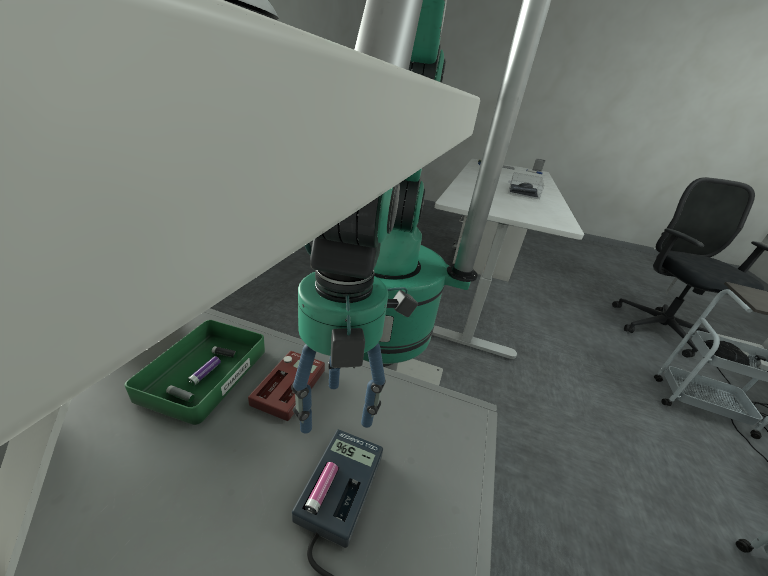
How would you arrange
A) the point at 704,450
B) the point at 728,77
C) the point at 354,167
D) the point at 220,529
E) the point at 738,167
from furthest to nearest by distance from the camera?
1. the point at 738,167
2. the point at 728,77
3. the point at 704,450
4. the point at 220,529
5. the point at 354,167

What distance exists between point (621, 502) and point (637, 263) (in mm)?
3258

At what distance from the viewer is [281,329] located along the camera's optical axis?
201.6cm

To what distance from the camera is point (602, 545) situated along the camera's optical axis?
1.200m

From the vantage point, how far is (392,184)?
68 mm

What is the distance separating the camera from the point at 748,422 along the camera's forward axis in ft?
5.591

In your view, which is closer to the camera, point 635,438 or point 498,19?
point 635,438

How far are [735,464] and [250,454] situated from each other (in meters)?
2.252

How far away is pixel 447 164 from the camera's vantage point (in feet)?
14.309

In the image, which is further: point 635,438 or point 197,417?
point 635,438

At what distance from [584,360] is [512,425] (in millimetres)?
856

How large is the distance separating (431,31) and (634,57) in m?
4.135

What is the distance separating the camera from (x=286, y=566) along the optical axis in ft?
1.303

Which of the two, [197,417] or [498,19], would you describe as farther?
[498,19]

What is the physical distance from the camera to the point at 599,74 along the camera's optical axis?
3.463 m

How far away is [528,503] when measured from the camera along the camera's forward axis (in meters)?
1.297

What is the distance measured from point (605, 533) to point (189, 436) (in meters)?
1.521

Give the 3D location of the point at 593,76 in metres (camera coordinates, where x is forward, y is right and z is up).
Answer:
(3.485, 2.239, 2.261)

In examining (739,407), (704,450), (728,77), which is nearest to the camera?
(704,450)

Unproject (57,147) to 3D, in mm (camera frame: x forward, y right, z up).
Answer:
(15, -15, 6)

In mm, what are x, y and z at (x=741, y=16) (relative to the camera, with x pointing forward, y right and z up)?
(2971, 3257, 2474)

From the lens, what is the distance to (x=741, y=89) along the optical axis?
317.8 cm

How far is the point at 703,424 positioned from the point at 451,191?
1864 mm
